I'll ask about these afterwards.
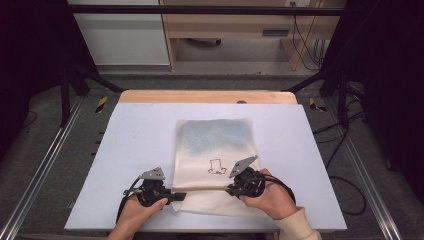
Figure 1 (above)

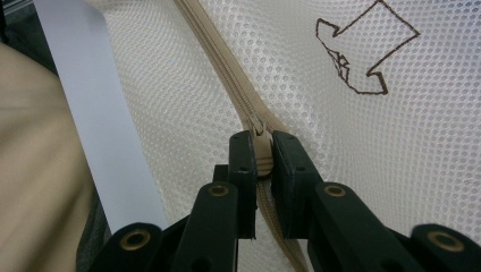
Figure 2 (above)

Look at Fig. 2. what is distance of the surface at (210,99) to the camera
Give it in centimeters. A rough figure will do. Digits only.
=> 11
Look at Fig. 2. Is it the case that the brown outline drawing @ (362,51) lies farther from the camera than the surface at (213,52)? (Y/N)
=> Y
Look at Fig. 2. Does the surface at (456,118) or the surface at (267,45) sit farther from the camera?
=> surface at (456,118)
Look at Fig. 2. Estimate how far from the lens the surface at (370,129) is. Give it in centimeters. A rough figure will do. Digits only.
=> 14
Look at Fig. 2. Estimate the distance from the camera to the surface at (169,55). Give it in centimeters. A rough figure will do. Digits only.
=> 15
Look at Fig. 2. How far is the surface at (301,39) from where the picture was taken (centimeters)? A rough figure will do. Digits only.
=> 13
